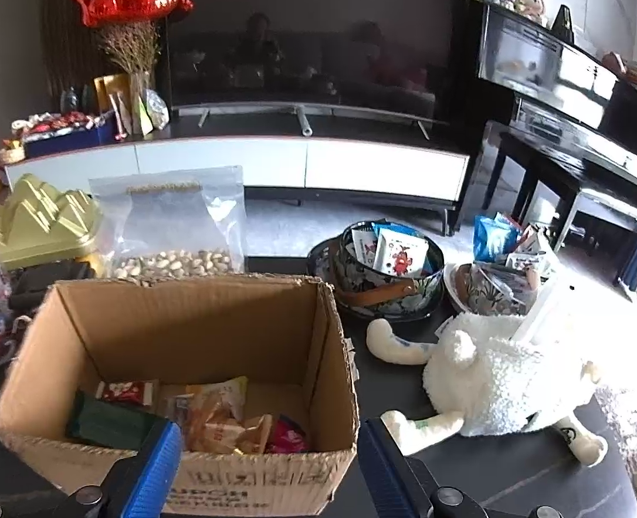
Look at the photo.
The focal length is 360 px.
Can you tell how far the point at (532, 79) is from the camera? 1.334 metres
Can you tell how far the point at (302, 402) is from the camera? 0.346 metres
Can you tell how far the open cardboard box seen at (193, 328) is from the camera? 0.301 metres
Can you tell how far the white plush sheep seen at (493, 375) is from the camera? 0.308 metres
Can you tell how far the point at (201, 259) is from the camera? 0.498 metres
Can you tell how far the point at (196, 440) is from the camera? 0.269 metres
